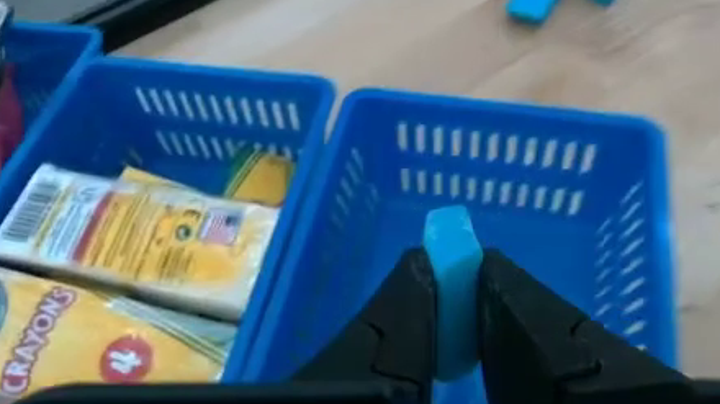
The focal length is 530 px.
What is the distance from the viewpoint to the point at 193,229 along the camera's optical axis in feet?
0.619

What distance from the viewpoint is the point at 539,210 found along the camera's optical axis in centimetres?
21.6

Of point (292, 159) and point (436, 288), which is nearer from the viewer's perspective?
point (436, 288)

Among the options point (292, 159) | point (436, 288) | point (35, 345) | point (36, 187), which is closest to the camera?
point (436, 288)

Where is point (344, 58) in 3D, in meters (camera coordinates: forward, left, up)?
(0.292, 0.008, 0.080)

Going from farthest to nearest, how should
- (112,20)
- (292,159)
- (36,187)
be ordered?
(112,20) > (292,159) > (36,187)

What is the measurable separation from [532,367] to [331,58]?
0.252m

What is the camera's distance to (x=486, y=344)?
0.087 meters

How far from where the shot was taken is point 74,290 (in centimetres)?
17.9

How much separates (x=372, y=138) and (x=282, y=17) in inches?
5.81

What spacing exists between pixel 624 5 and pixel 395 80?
137 mm

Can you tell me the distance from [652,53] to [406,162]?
0.153 meters

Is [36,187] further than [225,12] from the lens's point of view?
No

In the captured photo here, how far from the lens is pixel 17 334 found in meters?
0.172

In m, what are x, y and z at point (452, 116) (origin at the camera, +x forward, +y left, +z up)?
(0.192, -0.034, 0.031)

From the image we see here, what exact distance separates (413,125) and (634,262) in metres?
0.091

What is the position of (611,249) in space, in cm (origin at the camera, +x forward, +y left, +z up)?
(18.7, -9.1, -1.7)

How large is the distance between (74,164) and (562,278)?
203 mm

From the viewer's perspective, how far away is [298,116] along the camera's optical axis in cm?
21.8

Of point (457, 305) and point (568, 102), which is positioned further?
point (568, 102)

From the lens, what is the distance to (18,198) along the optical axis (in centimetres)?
19.7

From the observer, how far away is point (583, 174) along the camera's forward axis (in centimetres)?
19.4

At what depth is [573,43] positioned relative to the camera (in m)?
0.272
